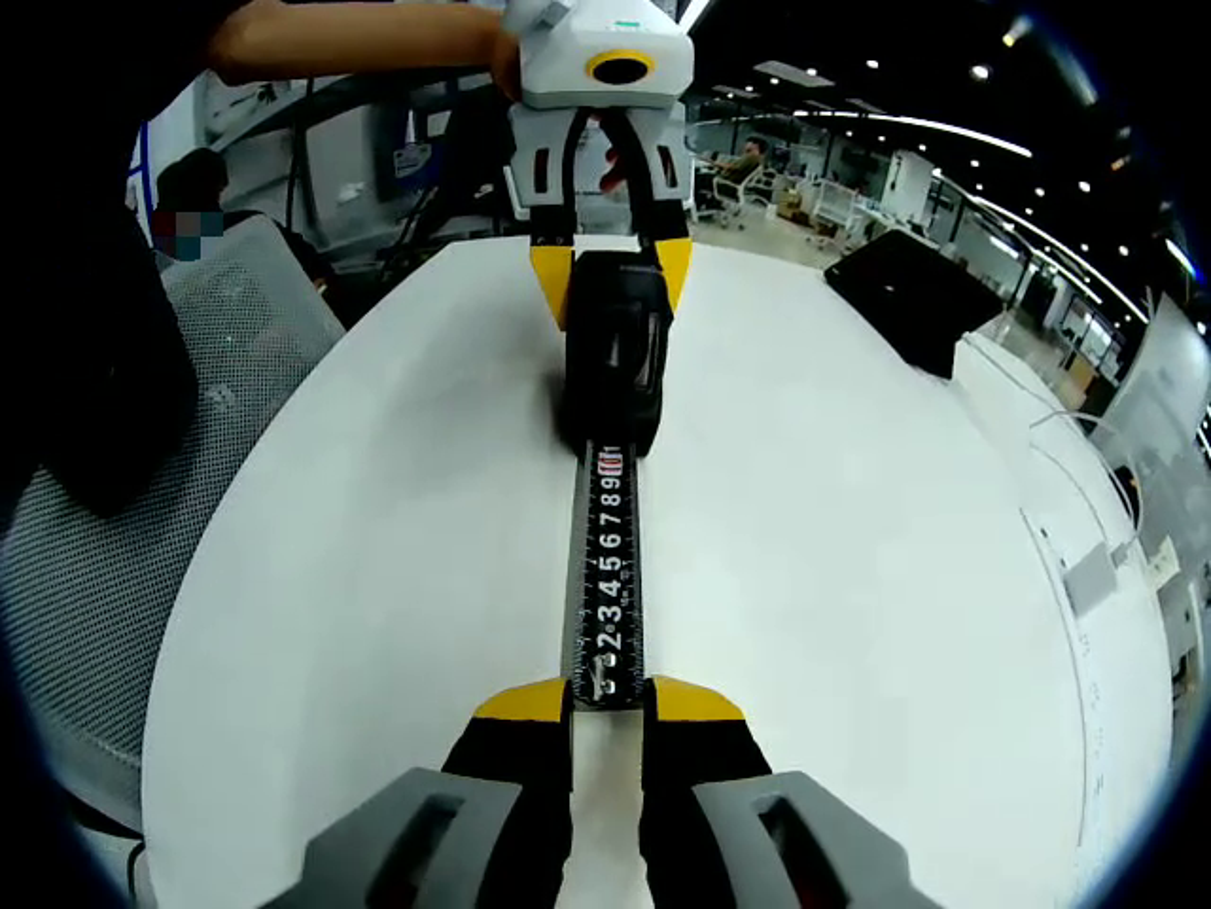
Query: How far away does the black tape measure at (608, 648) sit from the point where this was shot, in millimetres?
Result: About 125 mm
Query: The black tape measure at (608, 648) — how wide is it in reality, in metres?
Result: About 0.02 m
